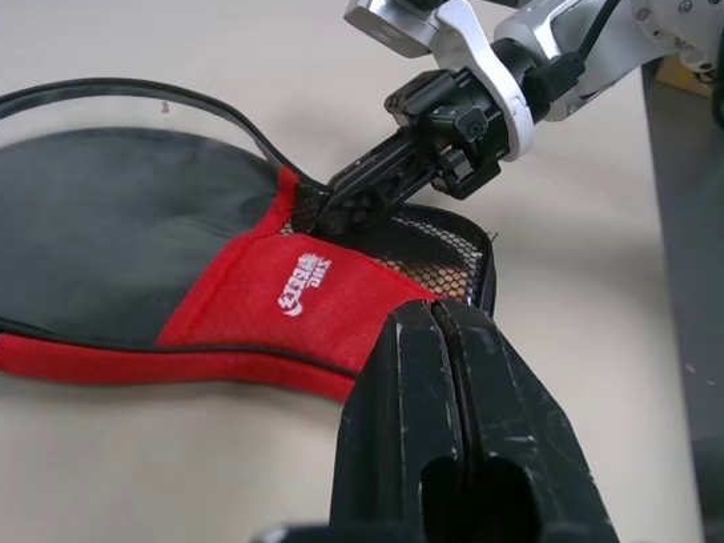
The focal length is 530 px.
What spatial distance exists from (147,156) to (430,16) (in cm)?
17.3

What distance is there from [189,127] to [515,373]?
11.96 inches

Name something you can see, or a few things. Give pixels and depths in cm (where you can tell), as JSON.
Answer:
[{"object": "red panel", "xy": [296, 300], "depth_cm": 23.0}, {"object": "mesh", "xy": [447, 266]}]

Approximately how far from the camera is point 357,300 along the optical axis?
23.3 centimetres

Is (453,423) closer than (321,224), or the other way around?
(453,423)

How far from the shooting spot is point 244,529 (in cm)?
17.8

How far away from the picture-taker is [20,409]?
0.196 metres

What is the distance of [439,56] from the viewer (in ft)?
0.801

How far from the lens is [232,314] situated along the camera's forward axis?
0.723 feet

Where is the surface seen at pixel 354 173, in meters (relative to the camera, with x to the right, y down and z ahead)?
(-0.003, -0.048, 0.257)

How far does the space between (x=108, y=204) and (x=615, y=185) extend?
0.328 meters

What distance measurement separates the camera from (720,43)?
229 mm

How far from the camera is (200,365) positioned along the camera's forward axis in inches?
8.07

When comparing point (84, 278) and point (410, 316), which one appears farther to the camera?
point (84, 278)

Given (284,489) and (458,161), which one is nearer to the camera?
(284,489)

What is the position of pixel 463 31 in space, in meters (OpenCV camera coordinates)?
(0.045, -0.106, 0.228)

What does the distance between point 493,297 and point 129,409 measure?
0.554 ft

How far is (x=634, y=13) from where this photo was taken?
0.780ft
